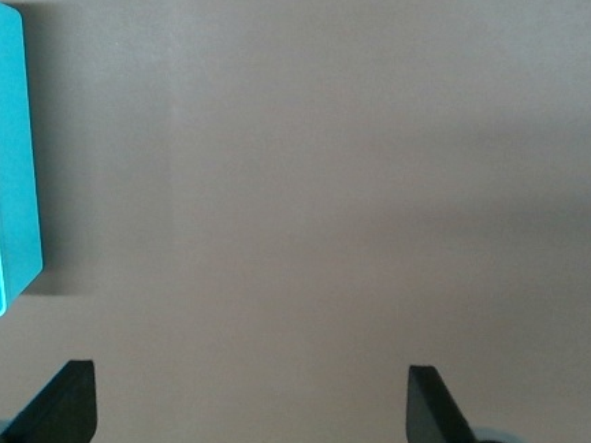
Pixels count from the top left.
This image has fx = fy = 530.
Pixel 137,8 is how far from the camera?
[A] 549 mm
[B] 306 mm
[C] 170 mm
[D] 985 mm

[A] 549 mm

What depth does the camera see pixel 426,216 at?
[A] 1311 mm
[B] 603 mm
[C] 2853 mm
[D] 6206 mm

[B] 603 mm

Looking at this photo, what's the depth of pixel 404,249?
[A] 613 mm
[B] 2815 mm
[C] 286 mm
[D] 1314 mm

[A] 613 mm

Tell me which of pixel 2,353 and pixel 85,368 sits nearer to the lens.
[A] pixel 85,368
[B] pixel 2,353

[A] pixel 85,368

Where along the depth axis is pixel 431,282, counting from the camera?
[A] 623 mm
[B] 387 mm
[C] 1611 mm
[D] 1002 mm

[A] 623 mm

